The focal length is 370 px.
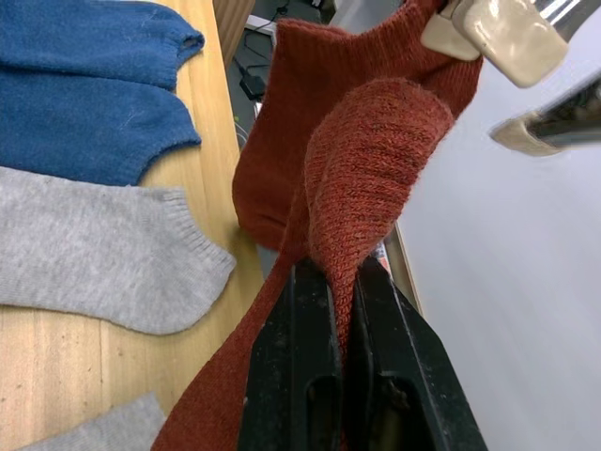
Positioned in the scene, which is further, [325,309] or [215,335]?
[215,335]

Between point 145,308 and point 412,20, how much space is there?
0.668 feet

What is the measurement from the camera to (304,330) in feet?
0.206

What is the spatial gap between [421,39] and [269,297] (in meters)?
0.078

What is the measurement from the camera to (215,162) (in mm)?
292

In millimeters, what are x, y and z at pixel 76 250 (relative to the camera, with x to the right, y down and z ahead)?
(-131, 16, 212)

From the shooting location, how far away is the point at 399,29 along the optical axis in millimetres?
98

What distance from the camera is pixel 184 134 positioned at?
28.2cm

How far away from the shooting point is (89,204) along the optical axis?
22.6 cm

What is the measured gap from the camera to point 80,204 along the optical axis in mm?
224

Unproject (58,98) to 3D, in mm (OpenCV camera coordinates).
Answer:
(-169, -87, 251)

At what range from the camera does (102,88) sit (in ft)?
0.888

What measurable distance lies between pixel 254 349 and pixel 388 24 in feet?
0.300

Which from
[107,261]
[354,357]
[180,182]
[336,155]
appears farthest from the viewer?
[180,182]

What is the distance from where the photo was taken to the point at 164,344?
22.0cm

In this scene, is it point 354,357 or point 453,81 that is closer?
point 354,357

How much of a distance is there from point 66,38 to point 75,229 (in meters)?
0.158

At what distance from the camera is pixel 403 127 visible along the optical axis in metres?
0.079

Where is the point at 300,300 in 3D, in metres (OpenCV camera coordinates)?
(0.000, 0.014, 0.067)

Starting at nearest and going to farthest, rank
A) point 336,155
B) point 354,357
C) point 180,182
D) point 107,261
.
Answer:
point 354,357 → point 336,155 → point 107,261 → point 180,182

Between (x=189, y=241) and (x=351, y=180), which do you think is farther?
(x=189, y=241)

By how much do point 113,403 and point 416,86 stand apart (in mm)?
212

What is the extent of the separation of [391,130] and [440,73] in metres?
0.032
